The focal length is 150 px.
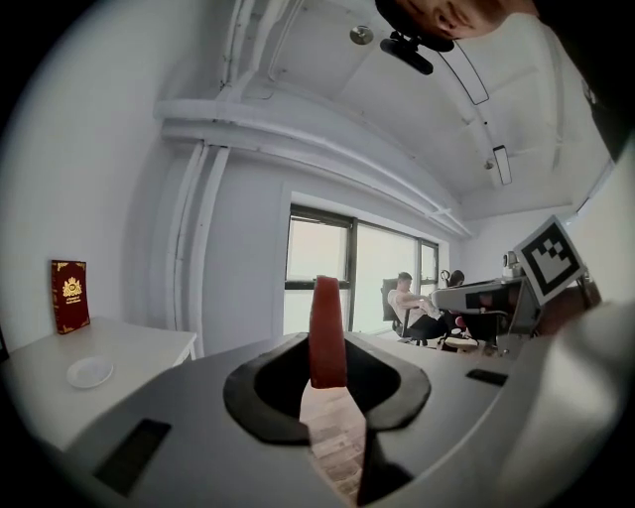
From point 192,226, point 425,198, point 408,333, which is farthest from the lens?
point 425,198

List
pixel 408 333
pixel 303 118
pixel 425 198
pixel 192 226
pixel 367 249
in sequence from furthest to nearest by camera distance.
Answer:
pixel 367 249, pixel 425 198, pixel 408 333, pixel 303 118, pixel 192 226

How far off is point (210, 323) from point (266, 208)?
1049mm

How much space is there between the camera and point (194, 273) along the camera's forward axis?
793 millimetres

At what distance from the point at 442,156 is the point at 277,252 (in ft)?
11.144

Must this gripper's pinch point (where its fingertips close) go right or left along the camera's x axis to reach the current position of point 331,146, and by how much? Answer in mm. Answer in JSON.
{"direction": "right", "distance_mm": 79}

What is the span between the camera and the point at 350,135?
59.55 inches

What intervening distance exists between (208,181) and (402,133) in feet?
8.974

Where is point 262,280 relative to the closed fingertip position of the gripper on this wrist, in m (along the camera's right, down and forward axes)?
(-0.481, 0.147, 1.055)

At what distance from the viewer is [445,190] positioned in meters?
2.849

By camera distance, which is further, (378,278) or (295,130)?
(378,278)

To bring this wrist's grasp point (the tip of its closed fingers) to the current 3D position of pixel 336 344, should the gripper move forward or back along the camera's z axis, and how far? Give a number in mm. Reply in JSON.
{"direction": "back", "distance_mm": 33}

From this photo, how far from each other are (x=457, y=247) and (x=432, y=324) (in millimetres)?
3250

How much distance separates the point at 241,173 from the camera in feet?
3.674

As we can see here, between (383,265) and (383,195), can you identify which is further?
(383,265)

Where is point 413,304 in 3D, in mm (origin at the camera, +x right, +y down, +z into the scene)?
(1017, 531, 1442)

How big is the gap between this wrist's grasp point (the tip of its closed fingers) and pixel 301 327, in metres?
1.659

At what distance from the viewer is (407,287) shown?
65.05 inches

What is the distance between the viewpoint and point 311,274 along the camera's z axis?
1712 mm

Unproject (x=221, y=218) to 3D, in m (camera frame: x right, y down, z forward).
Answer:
(-0.782, -0.294, 1.041)

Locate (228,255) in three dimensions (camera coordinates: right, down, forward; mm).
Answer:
(-715, -2, 1058)

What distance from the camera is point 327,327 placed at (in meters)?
0.083

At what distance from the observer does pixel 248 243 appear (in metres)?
1.132

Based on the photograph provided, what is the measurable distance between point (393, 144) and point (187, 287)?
121.16 inches

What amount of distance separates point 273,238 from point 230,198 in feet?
1.614

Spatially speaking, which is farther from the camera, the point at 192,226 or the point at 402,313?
the point at 402,313

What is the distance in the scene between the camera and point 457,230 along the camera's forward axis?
2.397 meters
